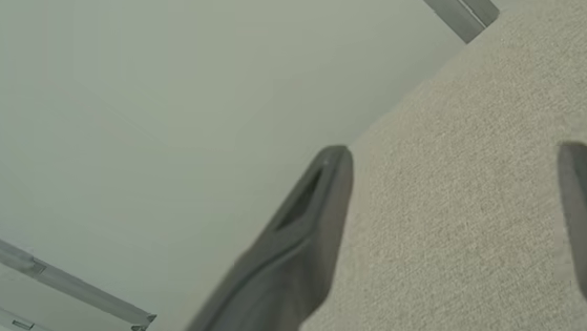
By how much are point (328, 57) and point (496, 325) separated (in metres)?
0.572

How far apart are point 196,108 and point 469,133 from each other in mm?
575

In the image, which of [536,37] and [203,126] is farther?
[203,126]

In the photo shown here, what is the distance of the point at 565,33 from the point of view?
316 millimetres

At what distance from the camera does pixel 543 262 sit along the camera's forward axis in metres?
0.233

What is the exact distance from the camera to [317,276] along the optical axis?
0.299 feet

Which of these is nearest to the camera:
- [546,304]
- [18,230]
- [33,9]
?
[546,304]

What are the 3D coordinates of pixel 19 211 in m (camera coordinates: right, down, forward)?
(-0.460, 0.075, 1.045)

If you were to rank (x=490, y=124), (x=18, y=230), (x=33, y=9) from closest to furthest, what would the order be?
(x=490, y=124) < (x=33, y=9) < (x=18, y=230)

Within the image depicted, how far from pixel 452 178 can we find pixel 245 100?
0.538 metres

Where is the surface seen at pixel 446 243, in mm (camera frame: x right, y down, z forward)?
(89, 47, 301)

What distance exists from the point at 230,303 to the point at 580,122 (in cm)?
24.5

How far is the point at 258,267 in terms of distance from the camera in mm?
85

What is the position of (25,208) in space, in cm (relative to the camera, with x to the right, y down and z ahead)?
(-44.9, 7.0, 104.0)

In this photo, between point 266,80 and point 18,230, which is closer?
point 266,80

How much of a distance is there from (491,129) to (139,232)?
845 millimetres

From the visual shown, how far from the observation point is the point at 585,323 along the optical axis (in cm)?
19.9

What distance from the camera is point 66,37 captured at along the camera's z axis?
79.8 cm

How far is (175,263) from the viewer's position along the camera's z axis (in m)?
1.102

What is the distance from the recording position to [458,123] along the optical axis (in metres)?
0.364

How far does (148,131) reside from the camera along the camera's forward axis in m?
0.894

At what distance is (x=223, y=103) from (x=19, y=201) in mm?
426

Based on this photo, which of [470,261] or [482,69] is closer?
[470,261]
